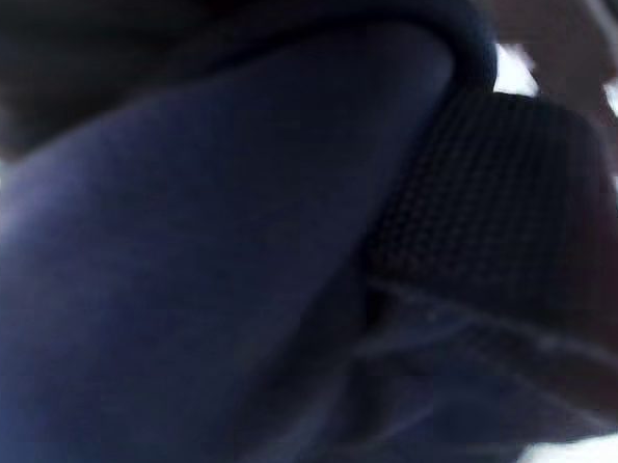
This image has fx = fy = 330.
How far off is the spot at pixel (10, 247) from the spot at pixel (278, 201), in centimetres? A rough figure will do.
4
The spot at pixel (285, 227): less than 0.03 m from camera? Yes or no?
no
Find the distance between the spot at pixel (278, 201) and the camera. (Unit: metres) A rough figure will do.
0.05
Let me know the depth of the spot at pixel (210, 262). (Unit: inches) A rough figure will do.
2
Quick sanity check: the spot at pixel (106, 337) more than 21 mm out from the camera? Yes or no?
yes
